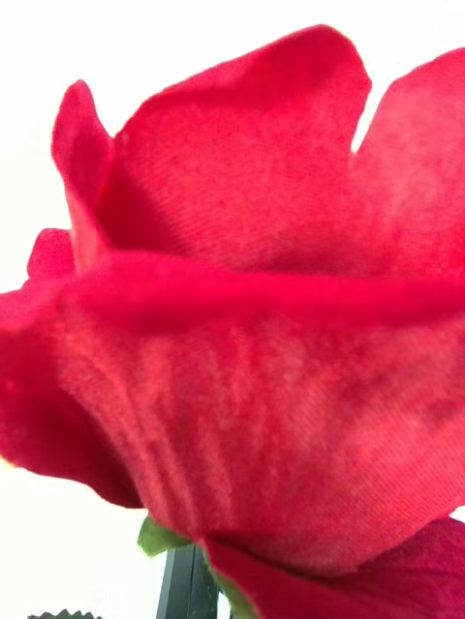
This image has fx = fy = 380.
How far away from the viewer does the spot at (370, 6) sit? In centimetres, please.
Roughly 18.5 centimetres
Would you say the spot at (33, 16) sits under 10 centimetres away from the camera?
No
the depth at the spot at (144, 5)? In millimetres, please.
Roughly 179 millimetres
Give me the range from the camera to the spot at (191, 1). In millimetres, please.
Roughly 179 millimetres
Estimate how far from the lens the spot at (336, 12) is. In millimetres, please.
Roughly 185 millimetres
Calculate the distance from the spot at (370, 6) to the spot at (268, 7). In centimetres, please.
Roughly 5.0 centimetres
